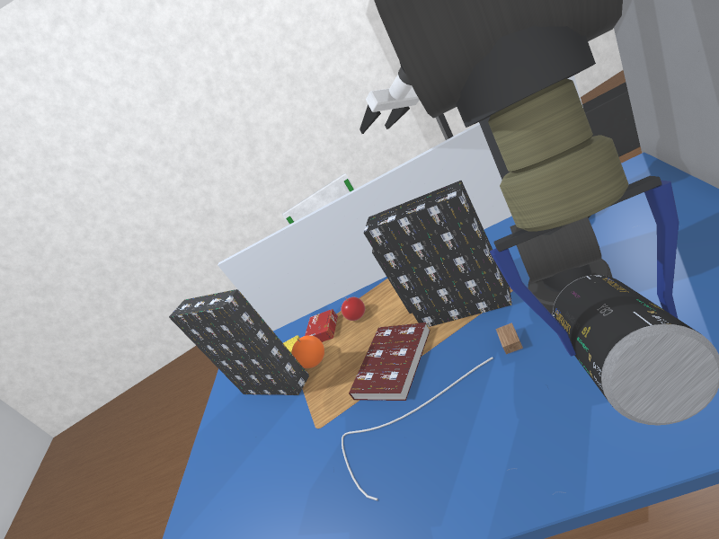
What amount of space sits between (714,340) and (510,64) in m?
0.62

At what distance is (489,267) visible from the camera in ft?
2.83

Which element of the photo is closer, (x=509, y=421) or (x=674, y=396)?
(x=674, y=396)

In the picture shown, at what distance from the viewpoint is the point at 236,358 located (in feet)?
3.35

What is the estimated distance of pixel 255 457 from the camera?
36.95 inches

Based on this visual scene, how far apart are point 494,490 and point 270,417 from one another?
0.54 meters

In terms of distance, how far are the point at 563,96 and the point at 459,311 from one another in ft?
2.30

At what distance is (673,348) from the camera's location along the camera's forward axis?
0.26 meters

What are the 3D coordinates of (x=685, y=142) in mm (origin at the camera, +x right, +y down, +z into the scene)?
(653, -255, 907)

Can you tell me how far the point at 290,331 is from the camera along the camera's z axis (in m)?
1.26

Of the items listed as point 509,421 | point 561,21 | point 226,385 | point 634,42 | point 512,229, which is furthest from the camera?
point 226,385

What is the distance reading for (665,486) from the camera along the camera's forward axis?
0.54 metres

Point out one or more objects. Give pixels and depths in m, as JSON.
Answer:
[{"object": "box", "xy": [439, 256], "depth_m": 0.868}, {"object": "book", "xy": [390, 363], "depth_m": 0.919}, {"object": "can", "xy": [637, 351], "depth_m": 0.266}]

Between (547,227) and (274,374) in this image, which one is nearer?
(547,227)

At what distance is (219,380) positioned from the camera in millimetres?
1253

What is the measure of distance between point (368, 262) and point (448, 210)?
0.82 meters

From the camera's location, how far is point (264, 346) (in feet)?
3.17

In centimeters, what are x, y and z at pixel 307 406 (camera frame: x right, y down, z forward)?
(-11.2, 29.7, 98.2)
